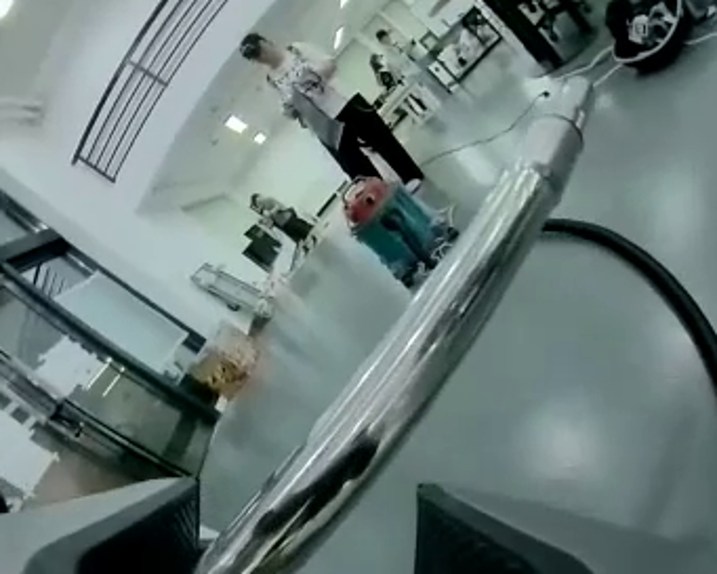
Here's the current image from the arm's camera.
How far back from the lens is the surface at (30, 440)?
1.20 metres

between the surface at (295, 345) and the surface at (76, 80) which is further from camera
The surface at (76, 80)

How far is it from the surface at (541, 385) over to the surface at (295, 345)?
1.87 metres

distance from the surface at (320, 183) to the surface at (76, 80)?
6.50 metres

